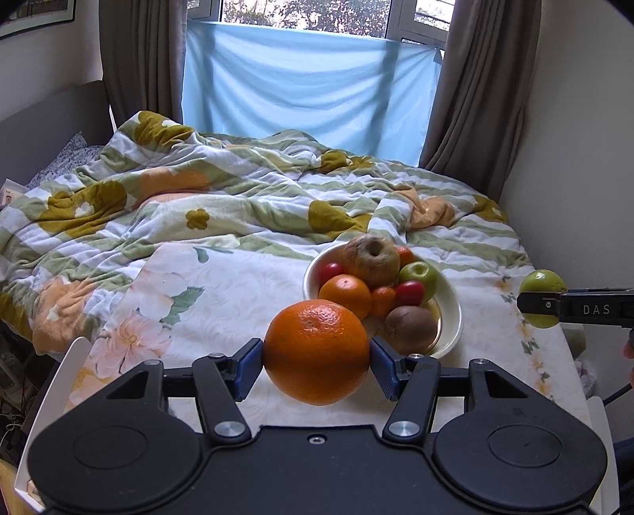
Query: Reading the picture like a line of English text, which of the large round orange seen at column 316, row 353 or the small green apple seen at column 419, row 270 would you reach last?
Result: The small green apple
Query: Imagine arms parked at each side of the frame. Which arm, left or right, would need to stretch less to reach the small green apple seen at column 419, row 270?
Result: Right
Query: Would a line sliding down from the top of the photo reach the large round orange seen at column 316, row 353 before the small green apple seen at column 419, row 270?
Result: No
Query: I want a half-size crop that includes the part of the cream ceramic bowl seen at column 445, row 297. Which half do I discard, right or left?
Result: Left
